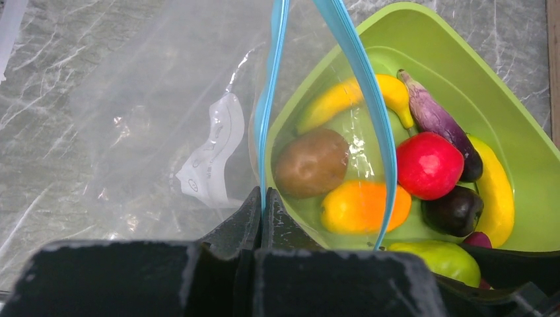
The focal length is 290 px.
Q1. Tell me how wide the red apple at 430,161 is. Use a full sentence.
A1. The red apple at 430,161 measures 72 millimeters across.

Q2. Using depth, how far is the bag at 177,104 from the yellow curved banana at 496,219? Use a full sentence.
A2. distance from the bag at 177,104 to the yellow curved banana at 496,219 is roughly 425 millimeters

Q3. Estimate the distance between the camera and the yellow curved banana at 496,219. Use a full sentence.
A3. From the viewpoint of this photo, the yellow curved banana at 496,219 is 368 millimeters away.

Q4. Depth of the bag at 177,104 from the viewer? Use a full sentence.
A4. In this image, the depth of the bag at 177,104 is roughly 317 millimeters.

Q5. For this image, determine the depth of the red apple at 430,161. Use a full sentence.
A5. In camera coordinates, the red apple at 430,161 has a depth of 308 millimeters.

